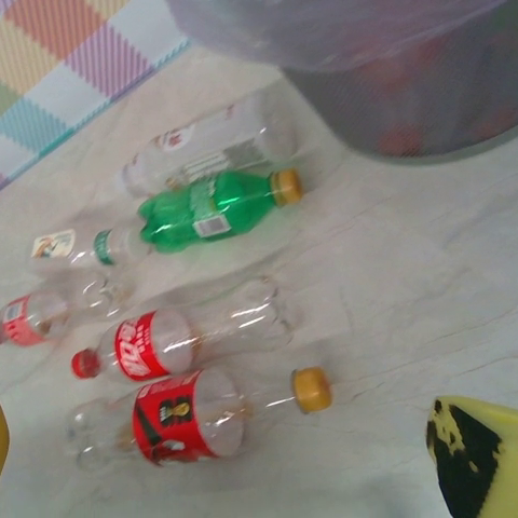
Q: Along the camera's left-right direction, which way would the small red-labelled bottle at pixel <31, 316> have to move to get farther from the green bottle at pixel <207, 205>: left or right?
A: left
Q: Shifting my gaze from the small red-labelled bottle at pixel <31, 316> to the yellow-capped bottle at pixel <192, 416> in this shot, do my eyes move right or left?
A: right
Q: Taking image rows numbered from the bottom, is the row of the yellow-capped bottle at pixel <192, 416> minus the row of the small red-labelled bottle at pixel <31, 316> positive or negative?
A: negative
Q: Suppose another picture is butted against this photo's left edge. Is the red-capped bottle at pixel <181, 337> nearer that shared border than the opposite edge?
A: yes
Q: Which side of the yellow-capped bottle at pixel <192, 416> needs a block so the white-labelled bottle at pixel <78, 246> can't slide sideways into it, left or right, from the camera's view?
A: left
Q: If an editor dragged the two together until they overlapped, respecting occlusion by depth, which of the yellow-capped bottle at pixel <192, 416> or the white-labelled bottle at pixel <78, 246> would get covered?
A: the white-labelled bottle
